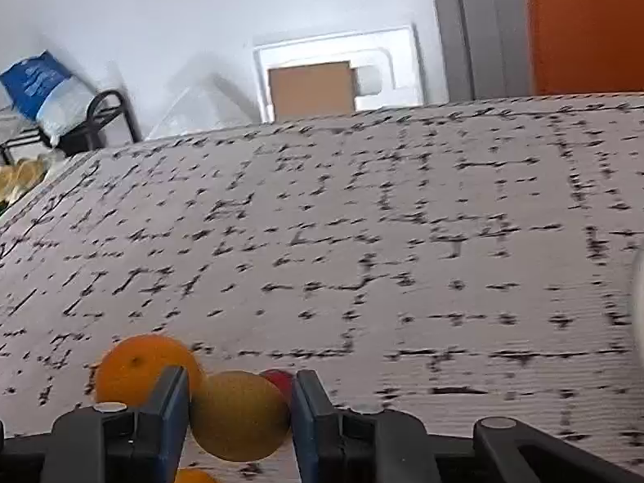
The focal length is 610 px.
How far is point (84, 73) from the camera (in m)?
1.96
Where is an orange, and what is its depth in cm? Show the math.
Location: (133, 365)
Edges: (95, 379), (195, 360)
Span in the image = sqrt((195 - 95)^2 + (379 - 360)^2) = 102 px
Actual span ≈ 4.0 cm
Depth = focal length * actual span / span in the image = 610 * 4.0 / 102 = 23.9 cm
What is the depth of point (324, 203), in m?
0.36
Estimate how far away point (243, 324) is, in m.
0.27
